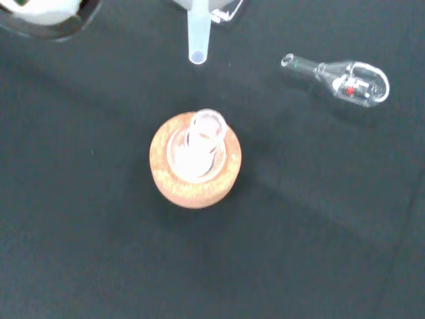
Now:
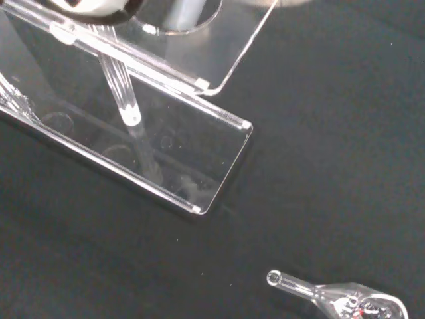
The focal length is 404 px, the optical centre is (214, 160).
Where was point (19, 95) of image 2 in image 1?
out of view
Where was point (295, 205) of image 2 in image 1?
[302, 15]
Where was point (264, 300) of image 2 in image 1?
[279, 78]
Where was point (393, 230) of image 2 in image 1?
[377, 34]
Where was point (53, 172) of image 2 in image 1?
out of view
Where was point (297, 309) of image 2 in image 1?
[304, 84]
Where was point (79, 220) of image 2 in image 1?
[129, 22]
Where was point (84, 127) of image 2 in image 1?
out of view
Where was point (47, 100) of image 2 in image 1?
out of view
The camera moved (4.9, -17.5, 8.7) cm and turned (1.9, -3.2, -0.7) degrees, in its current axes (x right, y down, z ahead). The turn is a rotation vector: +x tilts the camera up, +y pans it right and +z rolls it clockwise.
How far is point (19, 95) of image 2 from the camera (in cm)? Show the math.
Match in image 1: out of view, so can't triangulate
Estimated depth ≈ 37.0 cm
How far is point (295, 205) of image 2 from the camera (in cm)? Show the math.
Match in image 1: (302, 15)
Lens distortion: small
With the camera's turn undone = (302, 15) rotated by (-1.9, 3.2, 0.7) degrees = (327, 29)
Disparity in y = 29 - 205 = -176 px
Pixels from centre = 29 - 160 = -131 px
Depth = (focal length · move down - pixels from centre · move ahead) / disparity = (404 · (-17.5) - (-131) · 8.7) / (-176) = (-7070 - (-1139.7)) / (-176) = -5930.3 / (-176) = 33.7 cm
